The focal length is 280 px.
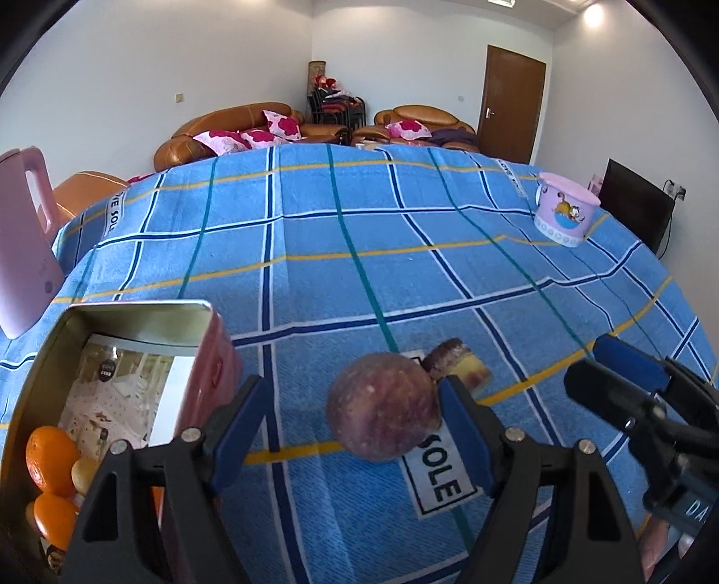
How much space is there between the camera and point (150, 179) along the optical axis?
273 millimetres

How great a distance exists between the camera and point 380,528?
9.3cm

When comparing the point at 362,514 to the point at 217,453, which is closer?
the point at 217,453

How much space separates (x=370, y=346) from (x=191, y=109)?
114.39 inches

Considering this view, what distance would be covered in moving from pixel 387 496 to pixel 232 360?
0.105 m

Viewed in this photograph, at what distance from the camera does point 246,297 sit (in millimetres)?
198

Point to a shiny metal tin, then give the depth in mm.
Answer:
(134, 309), 133 mm

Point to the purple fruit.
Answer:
(382, 413)

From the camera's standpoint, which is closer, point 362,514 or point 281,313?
point 362,514

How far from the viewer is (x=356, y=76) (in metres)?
2.985

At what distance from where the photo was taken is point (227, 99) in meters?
2.064

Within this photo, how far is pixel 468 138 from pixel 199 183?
362.3 cm

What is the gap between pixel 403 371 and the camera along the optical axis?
4.24 inches

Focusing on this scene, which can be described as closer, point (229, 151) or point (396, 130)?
point (229, 151)

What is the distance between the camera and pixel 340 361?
161mm

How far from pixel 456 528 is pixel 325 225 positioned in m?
0.274

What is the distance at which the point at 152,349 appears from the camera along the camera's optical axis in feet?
0.507

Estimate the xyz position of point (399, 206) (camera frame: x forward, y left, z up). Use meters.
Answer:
(0.312, -0.058, 0.122)

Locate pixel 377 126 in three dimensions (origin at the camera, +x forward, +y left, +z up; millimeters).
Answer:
(2948, -328, 2317)
